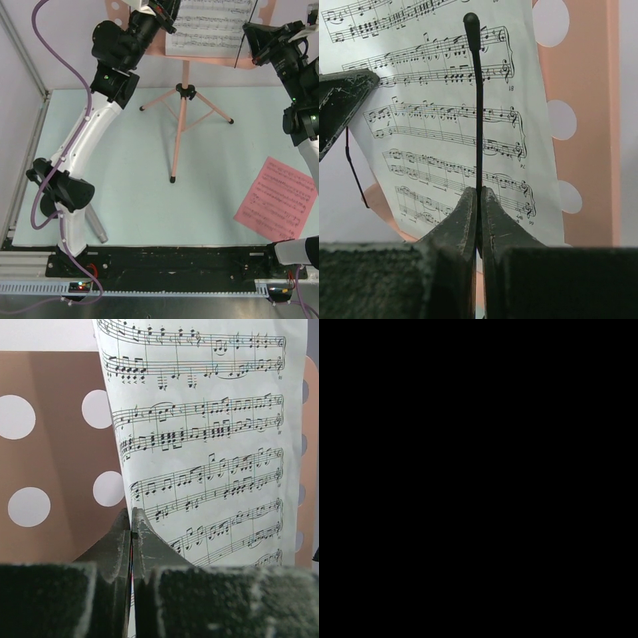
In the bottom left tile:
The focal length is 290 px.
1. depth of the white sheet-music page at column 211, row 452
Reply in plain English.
The white sheet-music page at column 211, row 452 appears at a camera distance of 7.2 inches.
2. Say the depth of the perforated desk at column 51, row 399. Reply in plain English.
The camera sees the perforated desk at column 51, row 399 at a depth of 5.3 inches.
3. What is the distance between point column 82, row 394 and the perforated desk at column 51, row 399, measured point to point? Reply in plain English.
From point column 82, row 394 to the perforated desk at column 51, row 399 it is 0.6 inches.
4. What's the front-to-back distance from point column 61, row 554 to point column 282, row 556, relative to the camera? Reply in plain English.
With point column 61, row 554 set to zero depth, point column 282, row 556 sits at 3.6 inches.
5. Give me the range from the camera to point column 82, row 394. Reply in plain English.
Point column 82, row 394 is at a depth of 5.7 inches.
